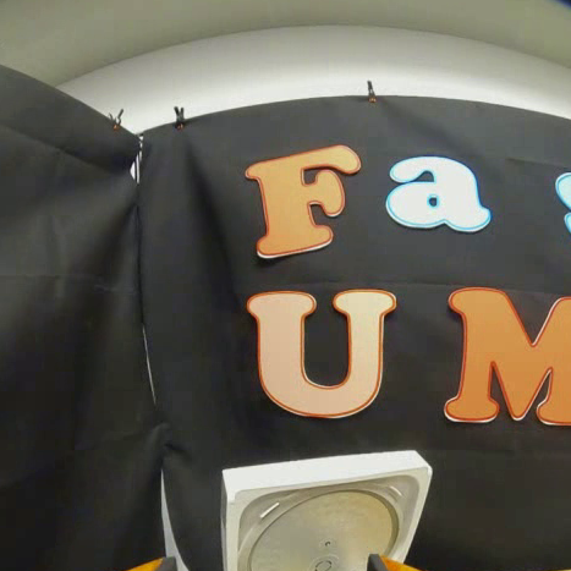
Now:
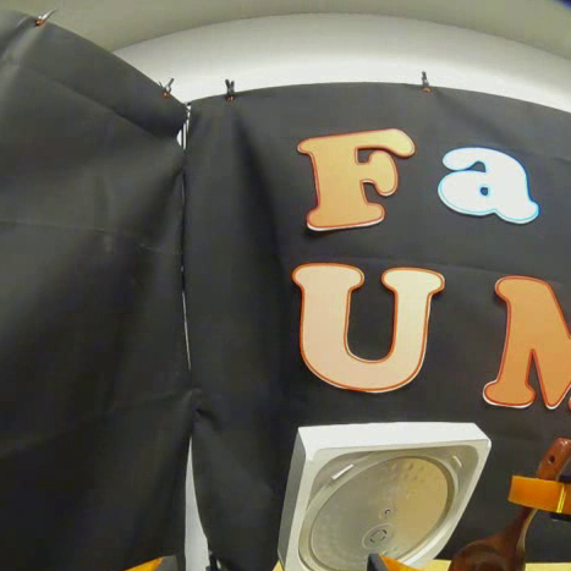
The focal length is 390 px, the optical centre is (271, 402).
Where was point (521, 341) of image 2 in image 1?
[480, 354]
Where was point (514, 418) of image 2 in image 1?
[479, 433]
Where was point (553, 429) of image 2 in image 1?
[521, 440]
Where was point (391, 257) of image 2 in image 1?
[342, 279]
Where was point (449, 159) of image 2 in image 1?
[396, 172]
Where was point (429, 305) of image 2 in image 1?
[383, 325]
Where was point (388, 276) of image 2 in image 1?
[339, 300]
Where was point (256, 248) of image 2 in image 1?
[210, 280]
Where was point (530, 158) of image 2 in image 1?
[480, 162]
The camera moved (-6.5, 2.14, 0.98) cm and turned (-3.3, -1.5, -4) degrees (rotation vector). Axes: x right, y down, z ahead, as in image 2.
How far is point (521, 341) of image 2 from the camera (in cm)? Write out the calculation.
In image 1: (480, 354)
Lens distortion: too large to triangulate
Depth by eye ≈ 69.3 cm
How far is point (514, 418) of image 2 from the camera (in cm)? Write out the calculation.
In image 1: (479, 433)
Lens distortion: too large to triangulate
Depth by eye ≈ 72.1 cm
